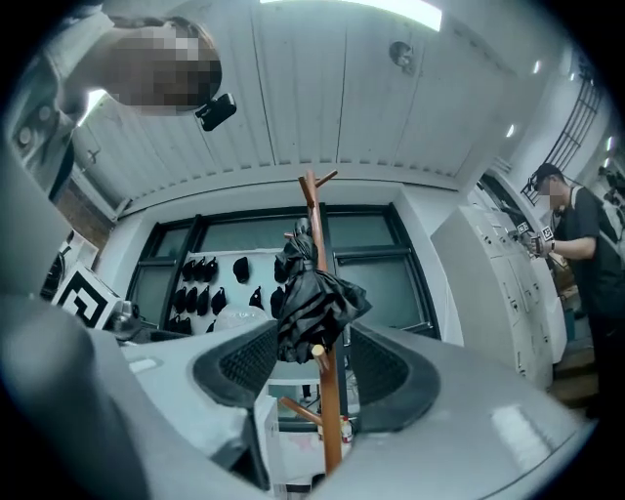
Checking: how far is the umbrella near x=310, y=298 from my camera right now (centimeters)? 21 centimeters
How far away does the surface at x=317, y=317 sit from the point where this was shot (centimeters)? 20 centimeters
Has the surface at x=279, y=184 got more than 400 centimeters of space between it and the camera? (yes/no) no
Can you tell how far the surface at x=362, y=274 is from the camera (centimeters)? 136 centimeters
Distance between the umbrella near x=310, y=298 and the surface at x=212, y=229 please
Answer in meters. 2.11 meters
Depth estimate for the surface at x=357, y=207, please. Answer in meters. 1.80 meters
